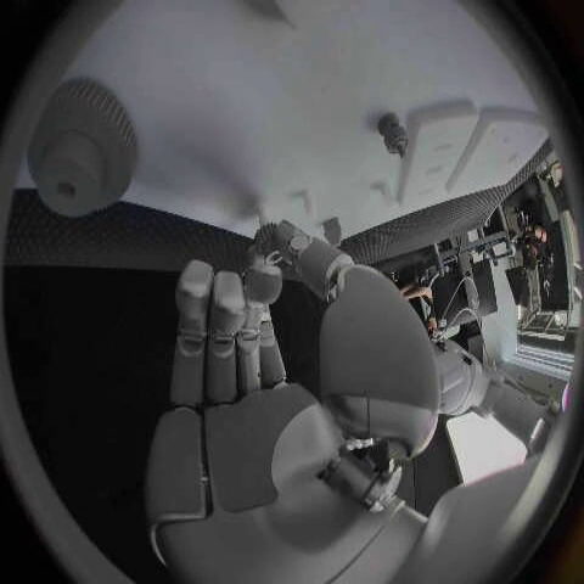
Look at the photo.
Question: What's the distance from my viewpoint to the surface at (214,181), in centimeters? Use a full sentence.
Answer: The range from the camera to the surface at (214,181) is 9.0 centimeters.

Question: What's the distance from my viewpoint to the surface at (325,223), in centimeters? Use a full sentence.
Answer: The range from the camera to the surface at (325,223) is 17.9 centimeters.

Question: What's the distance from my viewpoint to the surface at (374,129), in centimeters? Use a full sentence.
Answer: The range from the camera to the surface at (374,129) is 7.0 centimeters.

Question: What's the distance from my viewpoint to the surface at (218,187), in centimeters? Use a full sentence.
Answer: The range from the camera to the surface at (218,187) is 9.6 centimeters.

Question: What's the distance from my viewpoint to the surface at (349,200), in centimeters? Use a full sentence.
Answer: The range from the camera to the surface at (349,200) is 14.4 centimeters.

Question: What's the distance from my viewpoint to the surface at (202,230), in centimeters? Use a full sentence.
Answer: The range from the camera to the surface at (202,230) is 14.2 centimeters.

